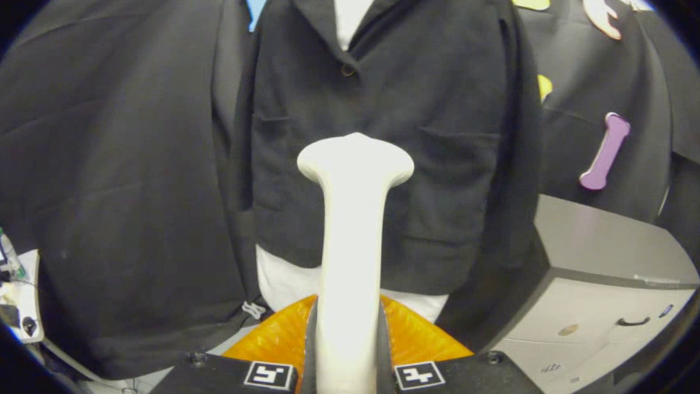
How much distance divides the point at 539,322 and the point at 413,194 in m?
0.31

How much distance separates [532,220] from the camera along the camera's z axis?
0.909 feet

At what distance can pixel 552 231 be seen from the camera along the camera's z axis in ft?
0.96

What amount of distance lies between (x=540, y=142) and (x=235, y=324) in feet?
5.16

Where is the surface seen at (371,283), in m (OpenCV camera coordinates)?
(0.010, 0.049, 0.121)

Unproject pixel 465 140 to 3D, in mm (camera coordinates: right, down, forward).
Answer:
(132, -74, 268)

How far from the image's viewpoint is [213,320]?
1.10 m

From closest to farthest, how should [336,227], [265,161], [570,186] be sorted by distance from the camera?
[336,227], [265,161], [570,186]

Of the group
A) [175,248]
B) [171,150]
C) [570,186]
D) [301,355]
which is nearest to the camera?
[301,355]

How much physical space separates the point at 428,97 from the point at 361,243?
232 millimetres

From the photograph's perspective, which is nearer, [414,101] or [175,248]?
[414,101]

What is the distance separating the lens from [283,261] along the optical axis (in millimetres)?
415

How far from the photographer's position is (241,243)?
112.6 centimetres

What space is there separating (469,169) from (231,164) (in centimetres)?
39.7

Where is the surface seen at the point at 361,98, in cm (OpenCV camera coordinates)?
(1.5, -14.1, 30.3)

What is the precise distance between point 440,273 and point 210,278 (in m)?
1.11

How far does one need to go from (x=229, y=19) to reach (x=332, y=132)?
95.4 cm

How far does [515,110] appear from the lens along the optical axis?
26.5cm

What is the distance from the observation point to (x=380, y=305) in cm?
11.9

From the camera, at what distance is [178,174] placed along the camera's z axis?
31.61 inches

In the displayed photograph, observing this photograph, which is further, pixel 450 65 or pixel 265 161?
pixel 265 161

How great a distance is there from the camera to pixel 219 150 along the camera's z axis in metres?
0.91
